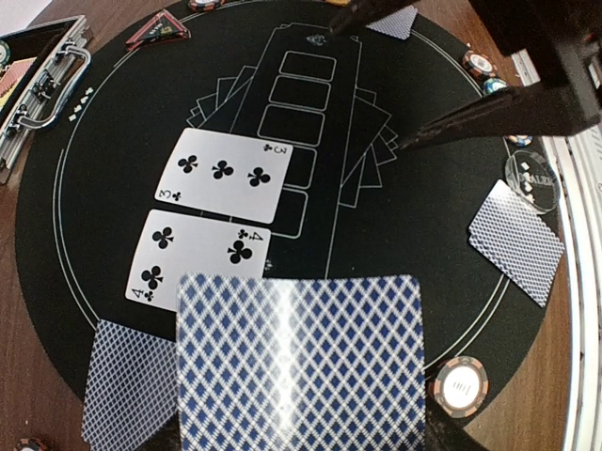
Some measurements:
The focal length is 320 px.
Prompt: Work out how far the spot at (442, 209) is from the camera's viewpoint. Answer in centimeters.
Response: 21.1 cm.

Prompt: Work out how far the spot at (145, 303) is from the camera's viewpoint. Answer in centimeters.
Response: 17.5 cm.

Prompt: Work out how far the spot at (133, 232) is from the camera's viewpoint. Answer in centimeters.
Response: 19.0 cm.

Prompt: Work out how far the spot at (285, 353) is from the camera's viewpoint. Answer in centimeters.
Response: 6.6 cm.

